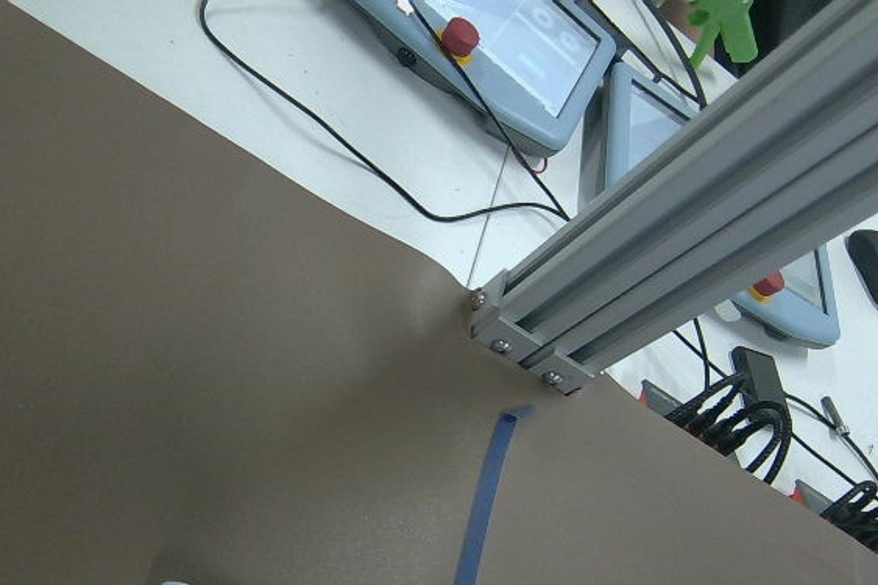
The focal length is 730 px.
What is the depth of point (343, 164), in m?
0.53
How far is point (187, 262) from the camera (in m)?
0.30
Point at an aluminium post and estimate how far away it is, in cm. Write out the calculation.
Position in the image: (666, 234)
Edge pixels: (661, 148), (765, 275)
Apparent size = √((765 - 661)² + (275 - 148)²) = 164 px
True size ≈ 6.4 cm
Distance from the camera = focal length × true size / apparent size = 730 × 6.4 / 164 = 28.5 cm
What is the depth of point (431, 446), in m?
0.32
